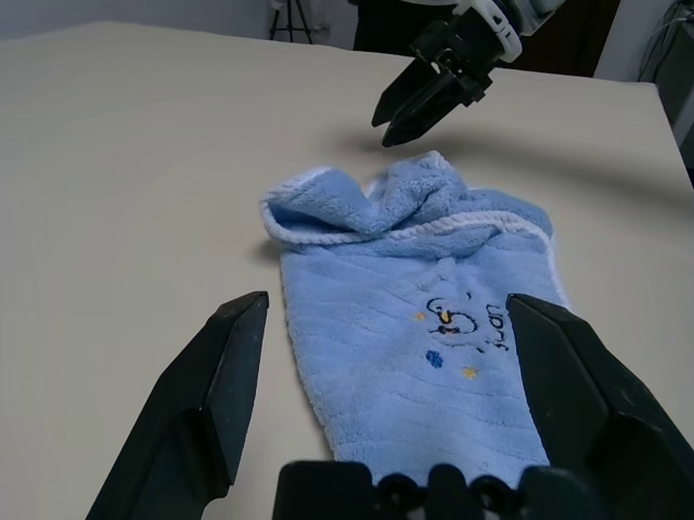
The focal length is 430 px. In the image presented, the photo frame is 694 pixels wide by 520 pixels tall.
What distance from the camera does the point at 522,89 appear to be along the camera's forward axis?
0.605 meters

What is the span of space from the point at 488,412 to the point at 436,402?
0.025 meters

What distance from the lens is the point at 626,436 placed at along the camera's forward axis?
73 millimetres

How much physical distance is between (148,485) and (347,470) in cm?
3.1

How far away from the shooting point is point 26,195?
0.360 metres

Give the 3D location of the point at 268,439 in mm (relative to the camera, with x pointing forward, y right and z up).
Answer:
(198, -37, -82)

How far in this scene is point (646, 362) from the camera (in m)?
0.238

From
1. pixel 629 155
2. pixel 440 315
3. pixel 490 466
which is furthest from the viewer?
pixel 629 155

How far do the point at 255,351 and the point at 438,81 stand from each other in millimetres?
308

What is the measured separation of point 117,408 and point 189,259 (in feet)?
0.382

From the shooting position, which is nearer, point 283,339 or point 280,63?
point 283,339

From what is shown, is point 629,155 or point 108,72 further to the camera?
point 108,72

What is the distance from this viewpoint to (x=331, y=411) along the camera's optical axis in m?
0.205

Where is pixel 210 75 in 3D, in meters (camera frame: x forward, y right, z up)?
(0.630, -0.202, 0.279)

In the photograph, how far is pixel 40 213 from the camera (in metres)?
0.339

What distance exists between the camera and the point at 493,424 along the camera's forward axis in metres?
0.200

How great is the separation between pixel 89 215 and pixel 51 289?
88 mm

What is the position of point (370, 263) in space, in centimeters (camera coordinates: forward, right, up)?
(28.9, 1.6, 0.0)

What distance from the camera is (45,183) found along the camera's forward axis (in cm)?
37.5

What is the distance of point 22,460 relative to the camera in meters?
0.189

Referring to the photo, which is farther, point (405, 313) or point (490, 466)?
point (405, 313)

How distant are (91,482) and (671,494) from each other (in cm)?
20.6

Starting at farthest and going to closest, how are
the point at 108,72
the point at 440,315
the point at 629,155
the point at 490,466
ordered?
the point at 108,72, the point at 629,155, the point at 440,315, the point at 490,466
